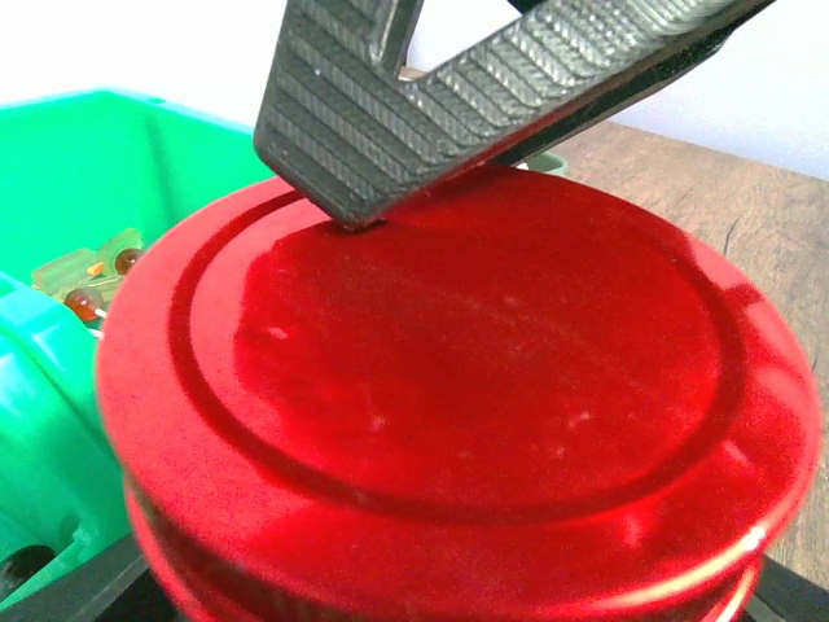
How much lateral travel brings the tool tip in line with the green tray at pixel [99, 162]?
Approximately 5.7in to the left.
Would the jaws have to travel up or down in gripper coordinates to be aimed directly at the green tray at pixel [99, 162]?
Move the gripper up.
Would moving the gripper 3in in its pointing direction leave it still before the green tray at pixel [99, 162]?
yes
